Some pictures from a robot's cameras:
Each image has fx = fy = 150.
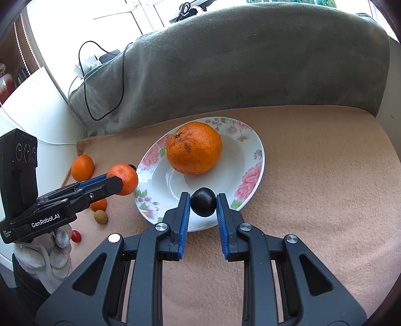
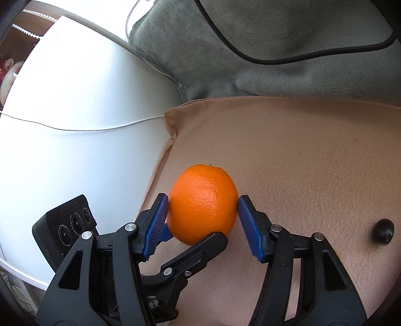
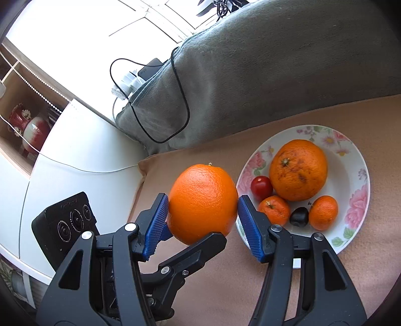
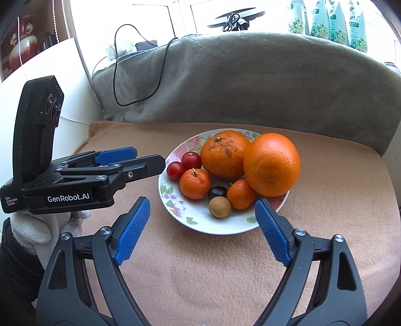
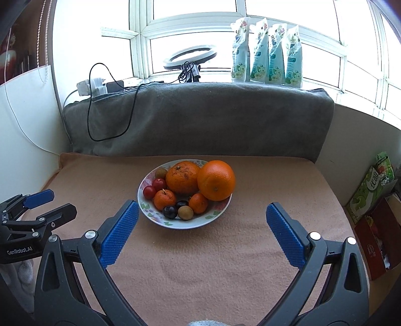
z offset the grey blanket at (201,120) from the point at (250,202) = 2 in
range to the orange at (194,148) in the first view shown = 7 in
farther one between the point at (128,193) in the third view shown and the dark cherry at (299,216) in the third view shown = The point at (128,193) in the third view shown
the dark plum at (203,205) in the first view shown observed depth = 5 in
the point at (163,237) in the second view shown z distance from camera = 6 in
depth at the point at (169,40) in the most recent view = 33 in
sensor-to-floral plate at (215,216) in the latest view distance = 9 in
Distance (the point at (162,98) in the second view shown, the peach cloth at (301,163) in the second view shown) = 10 in
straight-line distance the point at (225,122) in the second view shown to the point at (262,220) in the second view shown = 7 in
